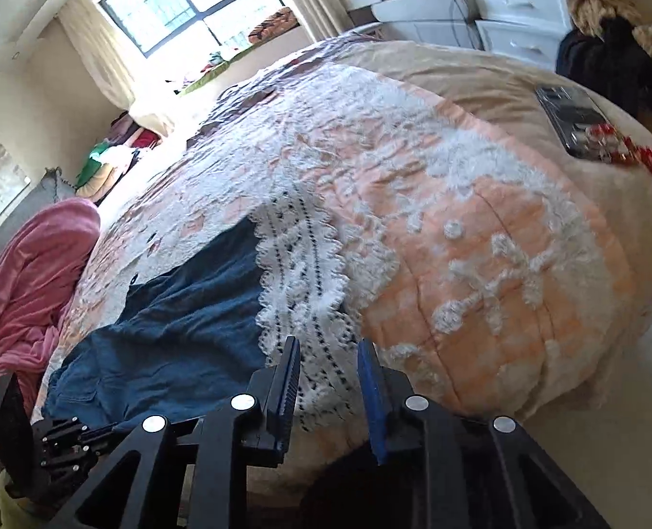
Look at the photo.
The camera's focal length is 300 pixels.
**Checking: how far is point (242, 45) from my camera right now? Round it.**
223 cm

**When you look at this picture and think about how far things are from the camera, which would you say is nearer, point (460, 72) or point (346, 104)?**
point (460, 72)

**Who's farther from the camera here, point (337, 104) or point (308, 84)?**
point (308, 84)

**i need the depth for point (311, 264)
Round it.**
20 cm

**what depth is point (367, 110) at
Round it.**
37 cm

